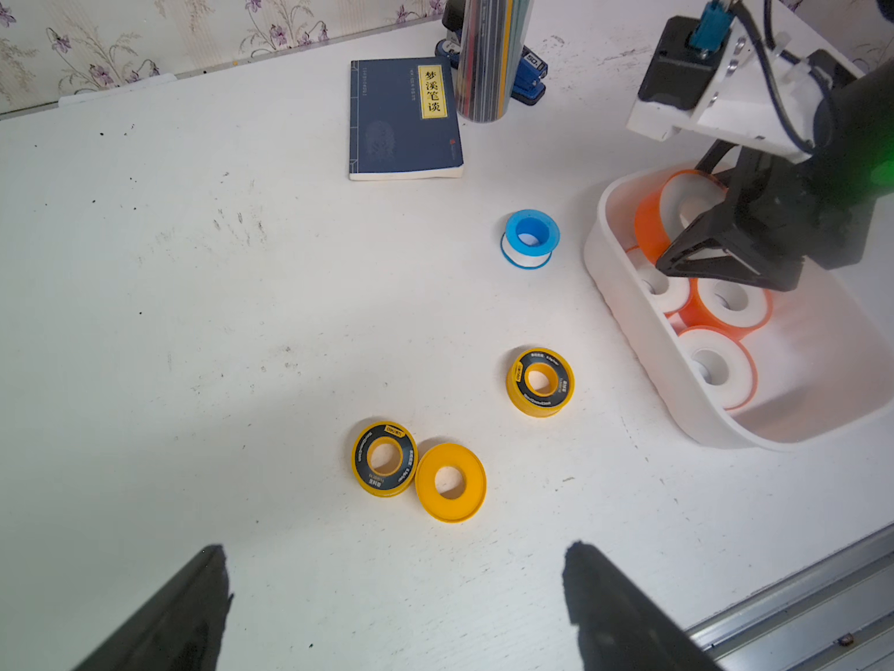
* **Vertical end effector aim correction toward the dark blue book (wrist cam):** up
* **the blue-and-white roll separation from fingertips (m):** 0.372
* **range to the dark blue book (m):** 0.451
